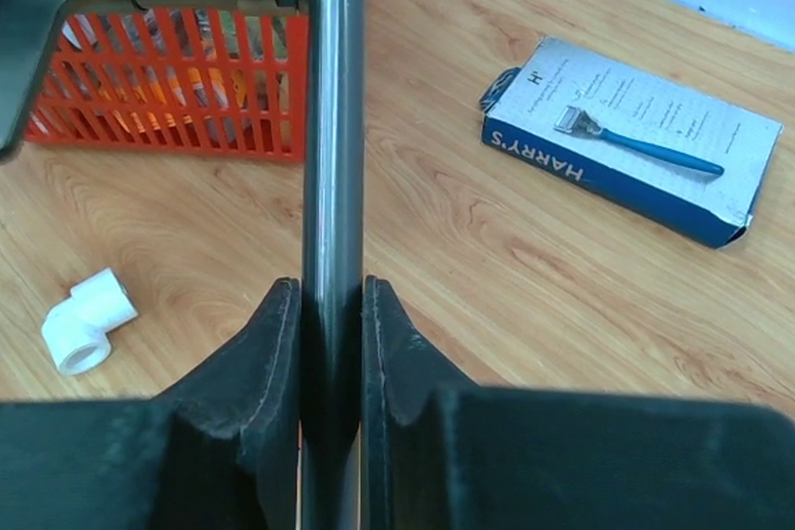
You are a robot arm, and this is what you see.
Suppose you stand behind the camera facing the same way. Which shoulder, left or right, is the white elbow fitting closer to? Left.
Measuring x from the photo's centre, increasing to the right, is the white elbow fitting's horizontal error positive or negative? Negative.
